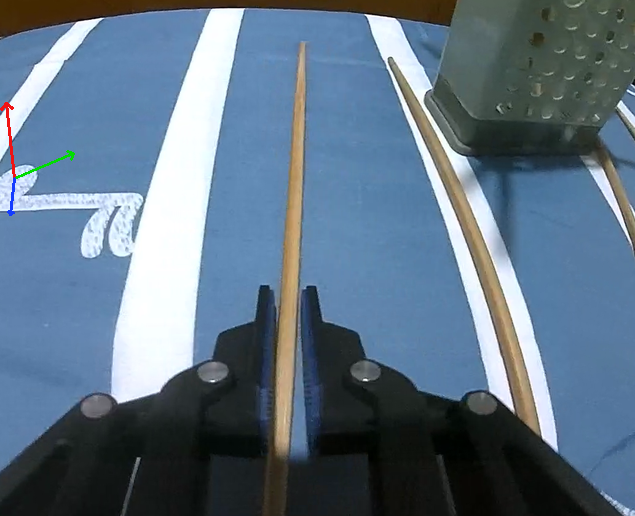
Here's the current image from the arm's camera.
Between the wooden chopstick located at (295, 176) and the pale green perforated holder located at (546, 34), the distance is 136 millimetres.
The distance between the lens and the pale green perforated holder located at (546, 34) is 125 millimetres.
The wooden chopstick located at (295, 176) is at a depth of 163 millimetres.
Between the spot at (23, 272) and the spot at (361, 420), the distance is 140 millimetres.
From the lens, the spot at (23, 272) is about 121 millimetres away.
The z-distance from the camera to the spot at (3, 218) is 133 millimetres.
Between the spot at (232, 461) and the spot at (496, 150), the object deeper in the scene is the spot at (496, 150).
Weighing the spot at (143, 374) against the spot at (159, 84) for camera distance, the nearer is the spot at (143, 374).
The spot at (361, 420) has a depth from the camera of 72 millimetres.
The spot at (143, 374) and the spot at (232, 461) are 40 millimetres apart.
